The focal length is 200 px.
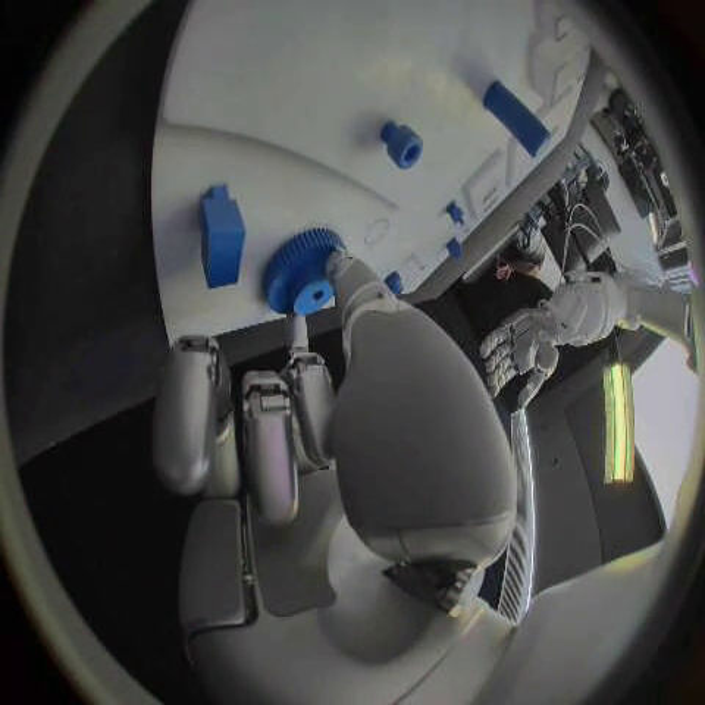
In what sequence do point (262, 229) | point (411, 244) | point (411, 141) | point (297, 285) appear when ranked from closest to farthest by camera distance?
1. point (411, 141)
2. point (262, 229)
3. point (297, 285)
4. point (411, 244)

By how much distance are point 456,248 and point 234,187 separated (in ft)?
1.028

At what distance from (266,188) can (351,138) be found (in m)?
0.042

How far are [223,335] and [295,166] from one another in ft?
0.439

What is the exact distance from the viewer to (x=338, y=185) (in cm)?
9.2

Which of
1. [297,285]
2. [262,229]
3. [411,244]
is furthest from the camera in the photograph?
[411,244]

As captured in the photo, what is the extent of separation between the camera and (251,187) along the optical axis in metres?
0.068

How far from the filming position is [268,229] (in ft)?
0.298

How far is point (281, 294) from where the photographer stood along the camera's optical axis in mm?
119

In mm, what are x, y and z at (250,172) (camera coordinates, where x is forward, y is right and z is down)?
(63, -39, -58)

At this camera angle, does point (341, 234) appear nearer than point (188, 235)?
No

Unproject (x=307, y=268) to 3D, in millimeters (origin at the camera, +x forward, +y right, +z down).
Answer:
(114, -23, -40)

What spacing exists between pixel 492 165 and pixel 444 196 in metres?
0.064

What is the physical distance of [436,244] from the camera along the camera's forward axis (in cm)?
25.1

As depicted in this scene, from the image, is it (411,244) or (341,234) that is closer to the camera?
(341,234)

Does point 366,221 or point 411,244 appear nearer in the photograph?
point 366,221

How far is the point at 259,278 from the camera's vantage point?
11.7cm

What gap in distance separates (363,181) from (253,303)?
98 millimetres

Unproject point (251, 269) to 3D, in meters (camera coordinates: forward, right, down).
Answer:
(0.107, -0.056, -0.039)

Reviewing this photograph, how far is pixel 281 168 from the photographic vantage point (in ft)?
0.226

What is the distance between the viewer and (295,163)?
0.070 meters

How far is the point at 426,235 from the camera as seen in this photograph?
8.22 inches

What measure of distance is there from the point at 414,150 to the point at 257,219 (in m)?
0.078
